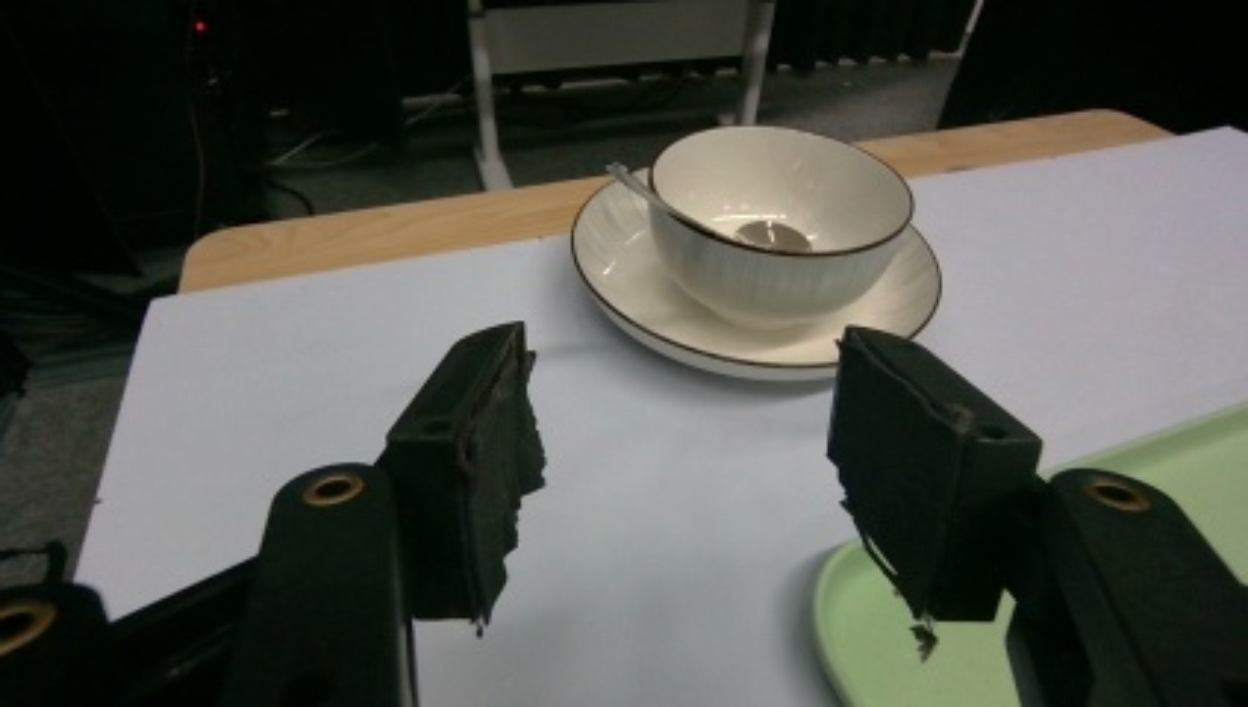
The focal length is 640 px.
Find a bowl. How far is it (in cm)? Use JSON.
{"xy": [740, 175], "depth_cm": 32.3}
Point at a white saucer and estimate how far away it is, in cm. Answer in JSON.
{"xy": [657, 313], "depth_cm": 31.4}
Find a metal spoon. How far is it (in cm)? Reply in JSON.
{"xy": [781, 234], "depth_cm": 32.5}
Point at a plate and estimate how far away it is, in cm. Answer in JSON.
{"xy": [1190, 461], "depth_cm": 26.2}
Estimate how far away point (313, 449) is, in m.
0.26
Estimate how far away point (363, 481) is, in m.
0.07
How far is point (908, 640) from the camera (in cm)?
20.2
